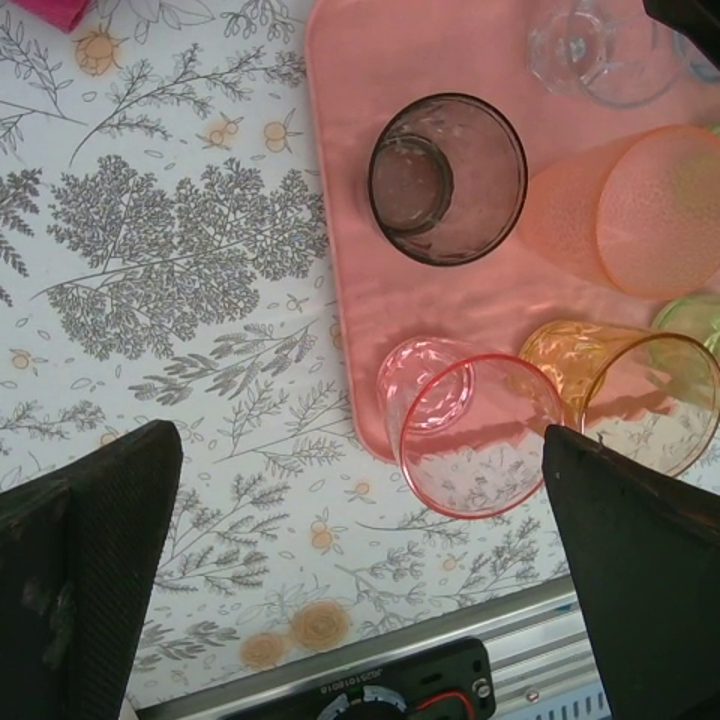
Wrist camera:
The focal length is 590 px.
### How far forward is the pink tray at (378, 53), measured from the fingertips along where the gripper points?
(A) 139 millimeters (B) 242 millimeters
B

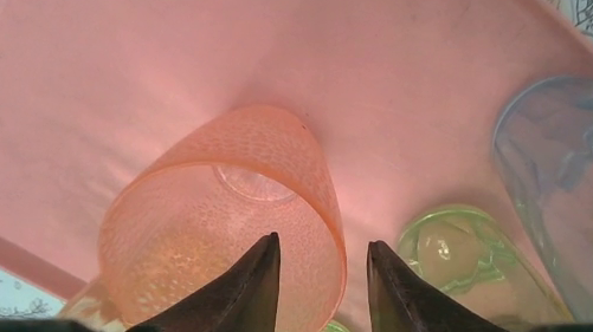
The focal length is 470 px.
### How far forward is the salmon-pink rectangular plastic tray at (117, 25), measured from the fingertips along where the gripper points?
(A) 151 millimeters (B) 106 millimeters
B

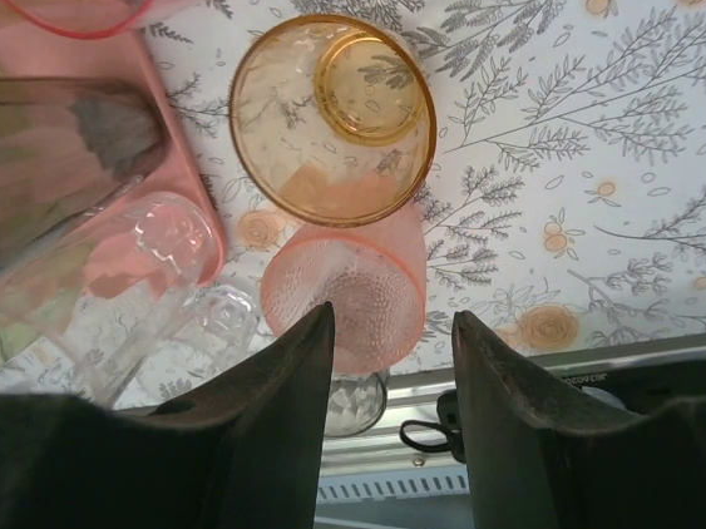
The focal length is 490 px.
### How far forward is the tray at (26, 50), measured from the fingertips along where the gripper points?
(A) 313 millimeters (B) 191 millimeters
B

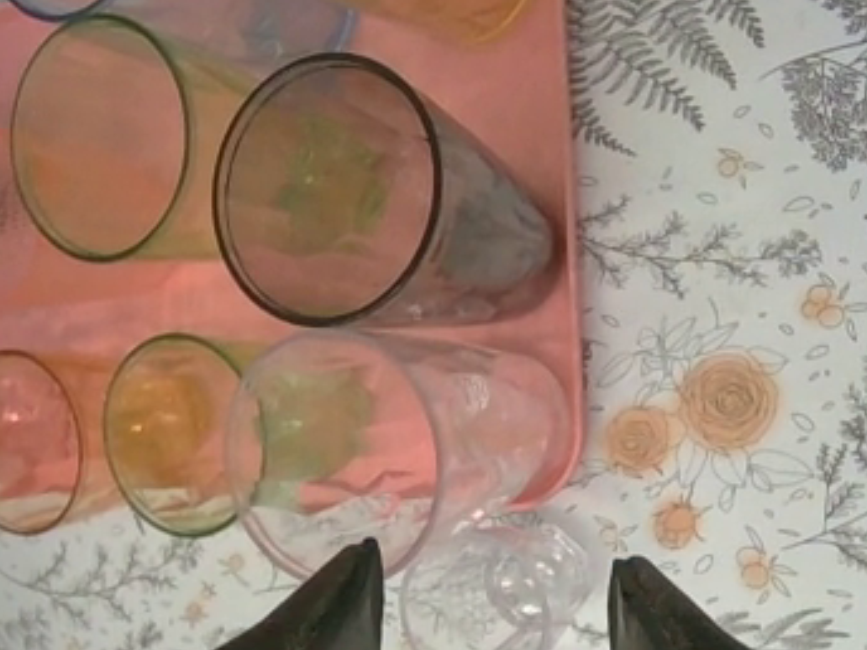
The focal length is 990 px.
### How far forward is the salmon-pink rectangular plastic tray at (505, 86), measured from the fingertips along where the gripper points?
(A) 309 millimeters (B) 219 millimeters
A

